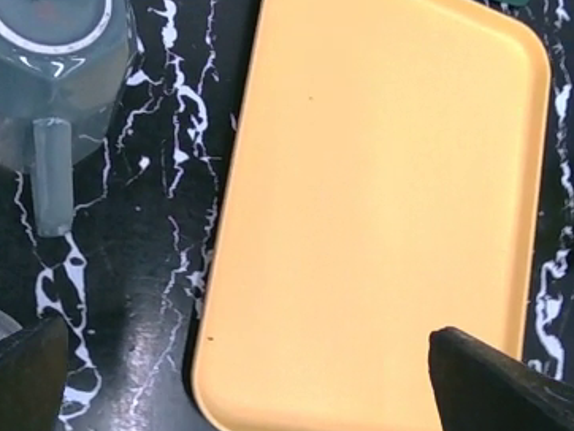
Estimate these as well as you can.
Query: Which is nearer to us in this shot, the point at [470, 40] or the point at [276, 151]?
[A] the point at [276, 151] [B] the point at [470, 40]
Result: [A] the point at [276, 151]
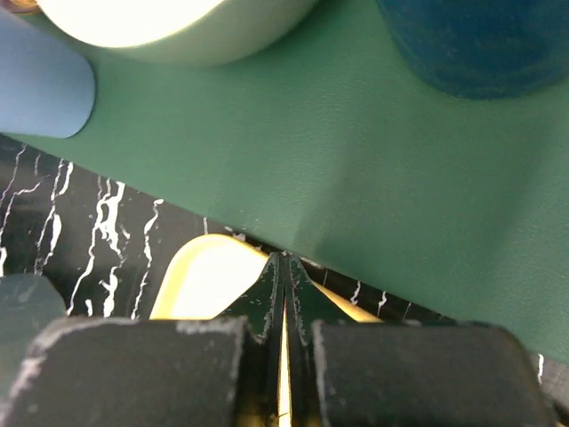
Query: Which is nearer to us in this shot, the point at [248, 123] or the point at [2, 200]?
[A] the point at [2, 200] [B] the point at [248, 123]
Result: [B] the point at [248, 123]
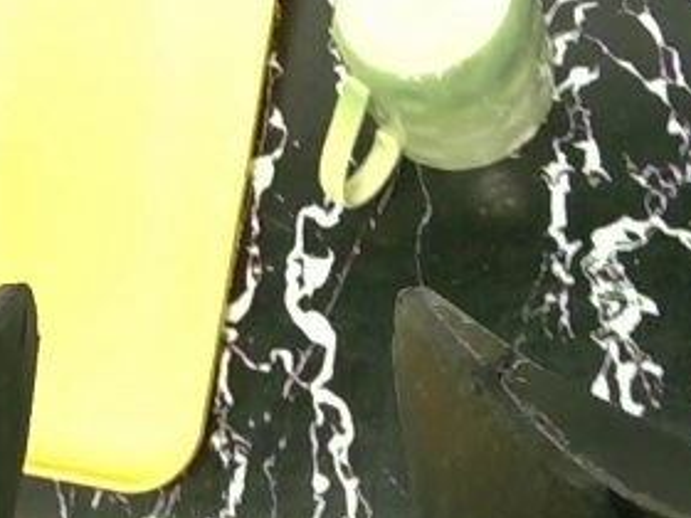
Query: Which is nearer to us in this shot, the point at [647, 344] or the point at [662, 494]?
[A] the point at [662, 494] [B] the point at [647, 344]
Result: [A] the point at [662, 494]
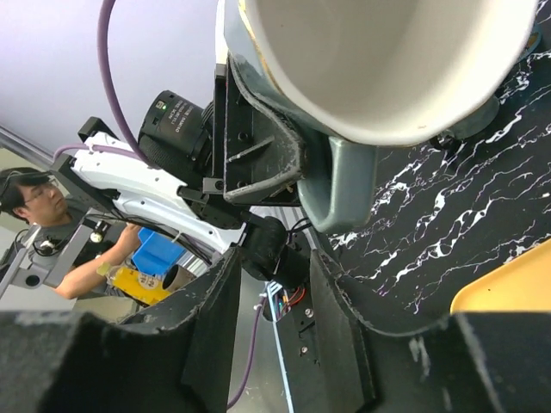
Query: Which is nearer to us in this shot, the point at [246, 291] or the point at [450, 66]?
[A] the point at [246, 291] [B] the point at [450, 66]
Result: [B] the point at [450, 66]
